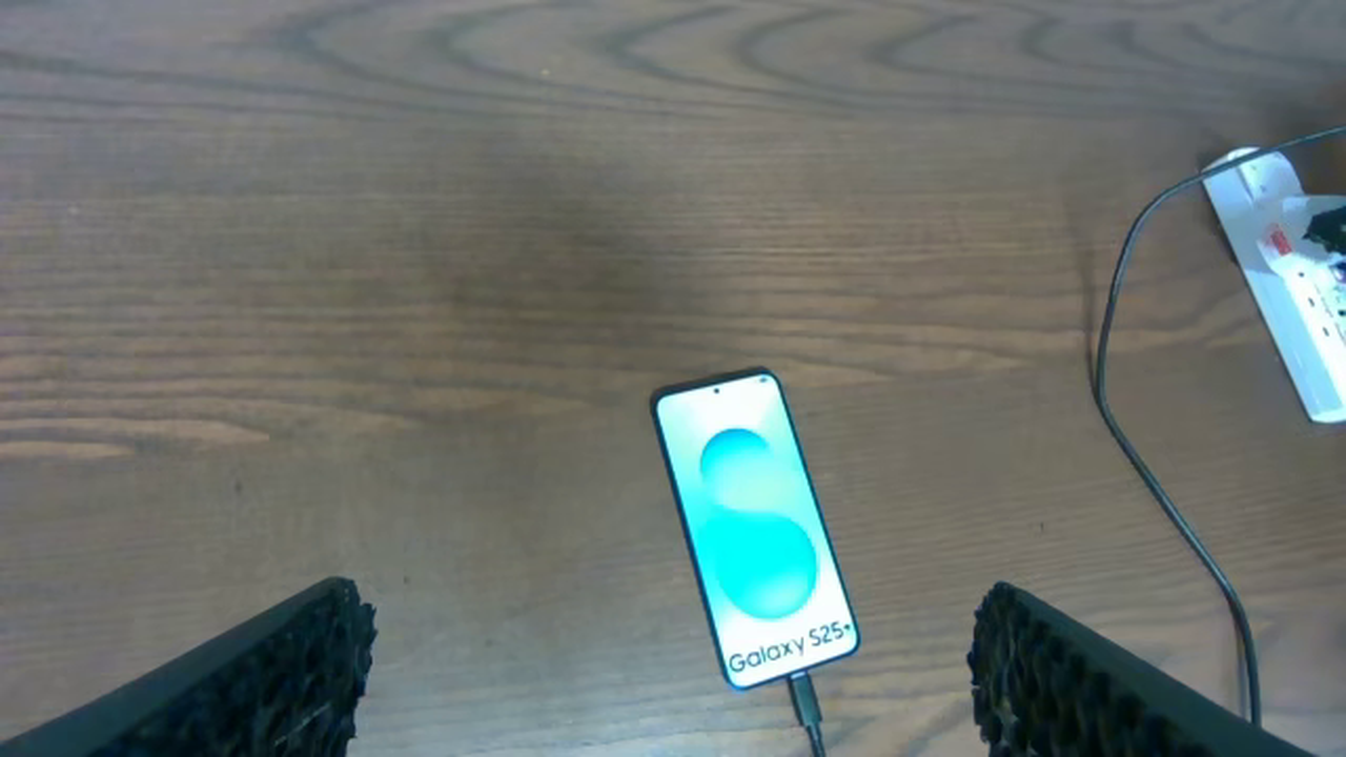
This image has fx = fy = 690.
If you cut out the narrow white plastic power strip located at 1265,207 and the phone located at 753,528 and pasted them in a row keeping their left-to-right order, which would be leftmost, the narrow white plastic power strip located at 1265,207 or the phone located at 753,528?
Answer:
the phone
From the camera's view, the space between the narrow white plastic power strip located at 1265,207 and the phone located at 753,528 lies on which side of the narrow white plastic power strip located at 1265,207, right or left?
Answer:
left
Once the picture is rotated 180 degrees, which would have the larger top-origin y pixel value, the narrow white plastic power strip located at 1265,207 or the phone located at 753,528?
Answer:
the narrow white plastic power strip
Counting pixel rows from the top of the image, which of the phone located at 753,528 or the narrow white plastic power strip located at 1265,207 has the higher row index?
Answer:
the phone
